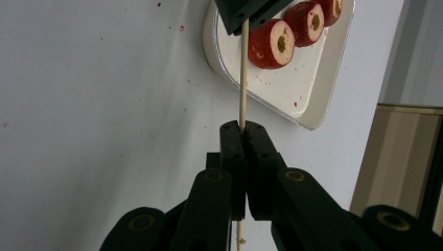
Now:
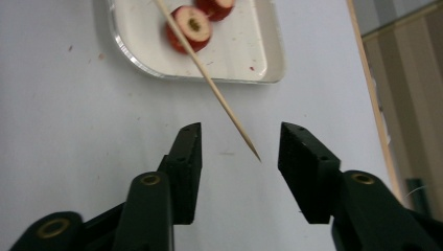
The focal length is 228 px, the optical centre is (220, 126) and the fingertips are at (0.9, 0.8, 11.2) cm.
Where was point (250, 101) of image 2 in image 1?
[278, 134]
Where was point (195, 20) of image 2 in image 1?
[285, 40]
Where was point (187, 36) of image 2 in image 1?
[272, 52]
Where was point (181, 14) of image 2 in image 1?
[278, 27]
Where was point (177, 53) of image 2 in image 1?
[248, 61]
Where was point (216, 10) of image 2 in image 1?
[301, 37]
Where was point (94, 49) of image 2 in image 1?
[181, 18]
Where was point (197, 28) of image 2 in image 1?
[282, 48]
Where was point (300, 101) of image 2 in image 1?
[313, 151]
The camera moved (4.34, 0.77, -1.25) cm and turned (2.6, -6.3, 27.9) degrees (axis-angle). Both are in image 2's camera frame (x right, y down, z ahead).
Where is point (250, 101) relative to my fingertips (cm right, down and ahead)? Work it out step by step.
In image 1: (278, 134)
Lens distortion: small
With the camera's turn undone = (278, 134) rotated by (-2.6, 6.3, -27.9) degrees = (304, 109)
Disparity in x = 304 - 250 = 54 px
Pixels from centre = 304 - 220 = 84 px
Depth = (focal length * move right - pixels from centre * move ahead) / disparity = (228 * 4.34 - 84 * (-1.25)) / 54 = (989.52 - (-105)) / 54 = 1094.52 / 54 = 20.3 cm
Right of the camera = (x - centre x) * depth / focal length = (250 - 220) * 20.3 / 228 = 2.7 cm
Down from the camera = (y - centre y) * depth / focal length = (101 - 126) * 20.3 / 228 = -2.2 cm
From the fingertips = (right, down, depth) - fingertips = (2.7, -2.2, 20.3) - (0.9, 0.8, 11.2) = (1.8, -3.0, 9.1) cm
If I closed now, would that point be between the fingertips? no
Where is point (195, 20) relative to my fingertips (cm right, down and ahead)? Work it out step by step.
In image 1: (285, 40)
Lens distortion: small
With the camera's turn undone = (285, 40) rotated by (-2.6, 6.3, -27.9) degrees = (264, 23)
Disparity in x = 264 - 195 = 69 px
Pixels from centre = 264 - 220 = 44 px
Depth = (focal length * move right - pixels from centre * move ahead) / disparity = (228 * 4.34 - 44 * (-1.25)) / 69 = (989.52 - (-55)) / 69 = 1044.52 / 69 = 15.1 cm
Right of the camera = (x - centre x) * depth / focal length = (195 - 220) * 15.1 / 228 = -1.7 cm
Down from the camera = (y - centre y) * depth / focal length = (20 - 126) * 15.1 / 228 = -7.0 cm
From the fingertips = (right, down, depth) - fingertips = (-1.7, -7.0, 15.1) - (0.9, 0.8, 11.2) = (-2.6, -7.8, 3.9) cm
If I closed now, would that point be between the fingertips? no
